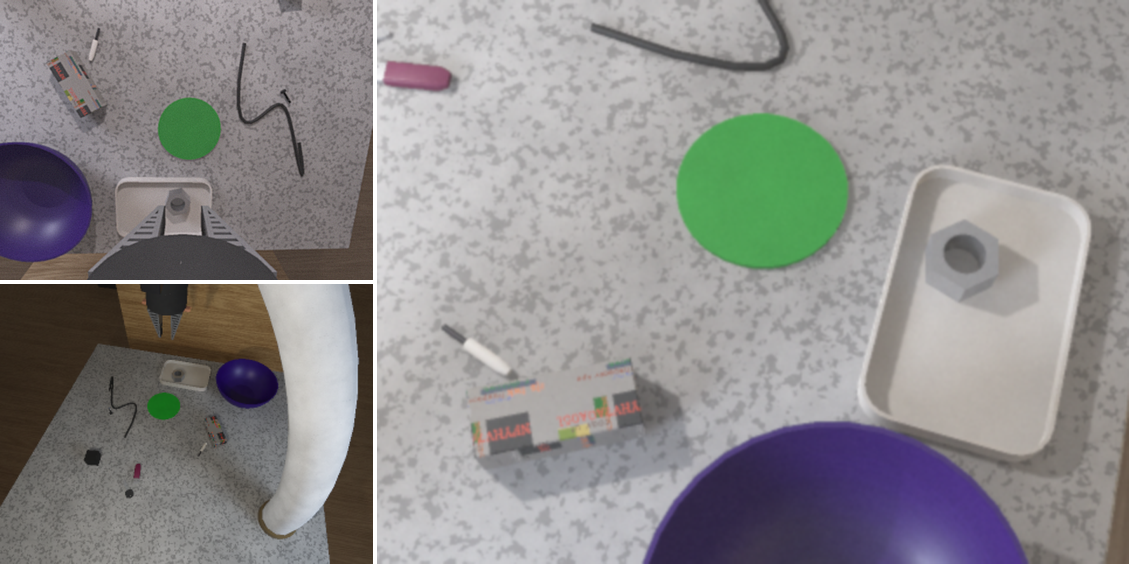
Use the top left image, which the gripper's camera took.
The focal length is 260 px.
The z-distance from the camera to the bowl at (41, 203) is 43.9 cm.
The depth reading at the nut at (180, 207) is 44.4 cm.
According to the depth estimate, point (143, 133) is 42.2 cm from the camera.
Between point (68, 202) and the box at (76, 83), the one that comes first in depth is the box at (76, 83).
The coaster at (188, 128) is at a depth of 42.0 cm.
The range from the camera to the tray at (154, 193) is 44.6 cm.
